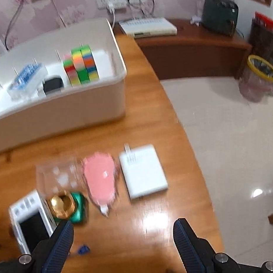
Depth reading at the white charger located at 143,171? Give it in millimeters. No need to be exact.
198 mm.
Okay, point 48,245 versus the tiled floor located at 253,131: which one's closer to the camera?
Point 48,245.
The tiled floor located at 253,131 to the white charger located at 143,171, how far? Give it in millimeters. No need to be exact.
1129 mm.
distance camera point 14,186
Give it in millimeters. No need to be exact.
220 mm.
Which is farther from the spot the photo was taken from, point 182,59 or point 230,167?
Point 182,59.
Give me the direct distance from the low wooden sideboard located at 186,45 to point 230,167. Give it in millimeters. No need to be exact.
765 mm.
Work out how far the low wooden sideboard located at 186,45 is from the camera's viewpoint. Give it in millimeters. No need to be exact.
1009 mm.
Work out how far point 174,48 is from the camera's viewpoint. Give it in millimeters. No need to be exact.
1025 mm.
